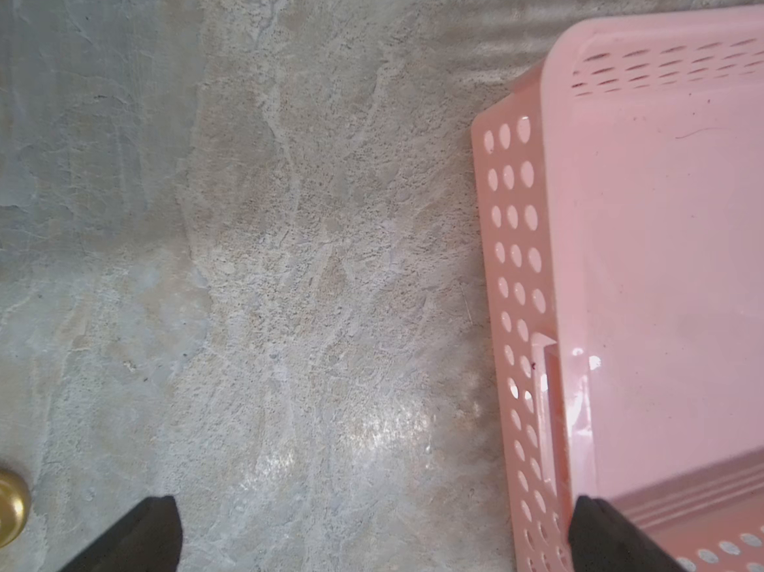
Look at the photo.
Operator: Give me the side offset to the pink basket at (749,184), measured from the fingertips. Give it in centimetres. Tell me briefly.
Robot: Roughly 20.6 centimeters to the right.
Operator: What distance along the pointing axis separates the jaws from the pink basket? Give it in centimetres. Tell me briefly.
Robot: 17.2 centimeters.
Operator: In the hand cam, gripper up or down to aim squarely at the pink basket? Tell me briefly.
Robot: Up, in its own frame.
